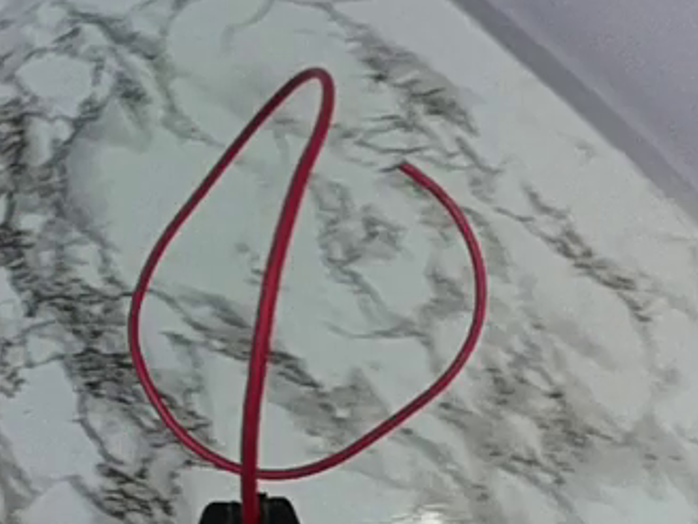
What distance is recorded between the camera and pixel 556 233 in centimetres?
38.3

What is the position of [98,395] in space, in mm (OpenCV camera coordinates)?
(-112, 63, 319)

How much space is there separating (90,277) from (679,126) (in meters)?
0.337

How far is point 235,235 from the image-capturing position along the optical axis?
0.365 metres

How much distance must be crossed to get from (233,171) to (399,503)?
0.188m

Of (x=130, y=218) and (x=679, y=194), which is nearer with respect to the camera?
(x=130, y=218)

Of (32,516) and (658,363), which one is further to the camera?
(658,363)

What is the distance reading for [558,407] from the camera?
0.338 metres

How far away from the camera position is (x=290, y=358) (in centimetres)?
33.8

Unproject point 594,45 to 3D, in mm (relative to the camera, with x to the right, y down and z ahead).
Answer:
(153, -126, 420)

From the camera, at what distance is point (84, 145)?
381 mm

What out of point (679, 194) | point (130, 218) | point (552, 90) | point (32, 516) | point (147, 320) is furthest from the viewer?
point (552, 90)

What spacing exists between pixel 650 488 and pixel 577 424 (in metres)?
0.049

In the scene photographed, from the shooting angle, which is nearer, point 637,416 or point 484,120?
point 637,416

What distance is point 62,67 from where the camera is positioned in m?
0.405

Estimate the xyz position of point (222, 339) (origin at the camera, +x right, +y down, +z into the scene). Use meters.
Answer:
(-0.058, 0.037, 0.338)

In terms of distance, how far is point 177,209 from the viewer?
36.8cm

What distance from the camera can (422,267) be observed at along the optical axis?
366 mm

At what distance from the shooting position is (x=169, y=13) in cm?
43.2

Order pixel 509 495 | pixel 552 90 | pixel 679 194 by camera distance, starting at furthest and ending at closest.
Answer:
pixel 552 90 > pixel 679 194 > pixel 509 495

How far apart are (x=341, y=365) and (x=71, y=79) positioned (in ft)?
0.756

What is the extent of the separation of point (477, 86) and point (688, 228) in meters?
0.150

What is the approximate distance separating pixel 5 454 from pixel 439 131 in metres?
0.281
